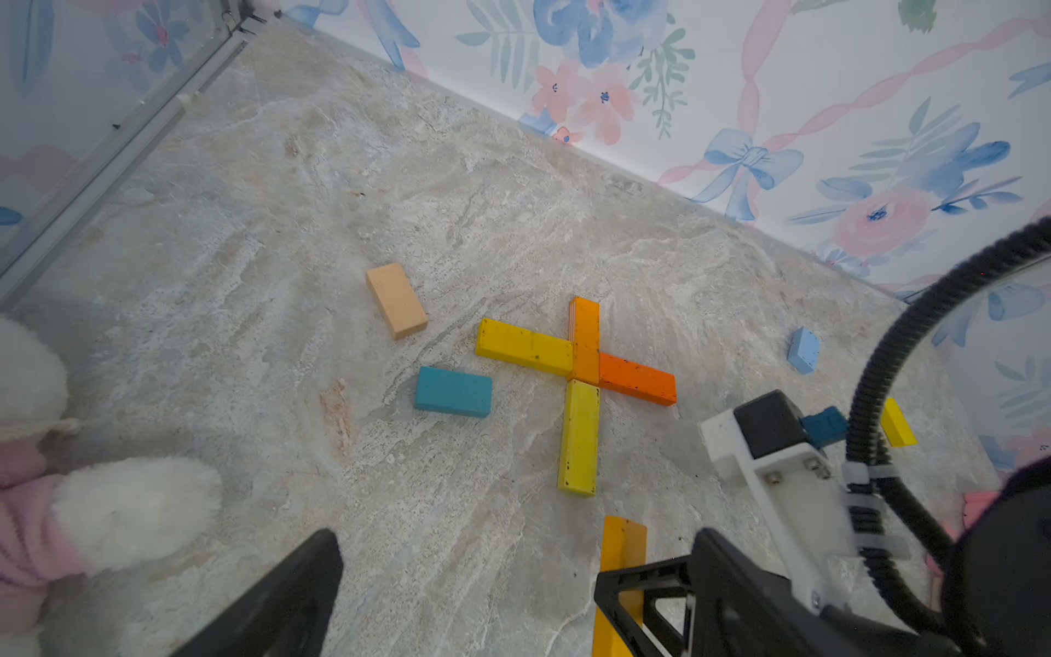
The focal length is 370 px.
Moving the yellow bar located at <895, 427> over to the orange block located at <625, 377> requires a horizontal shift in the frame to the left.
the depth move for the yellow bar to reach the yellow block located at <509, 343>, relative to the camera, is closer
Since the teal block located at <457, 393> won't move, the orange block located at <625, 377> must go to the left in the image to meet it.
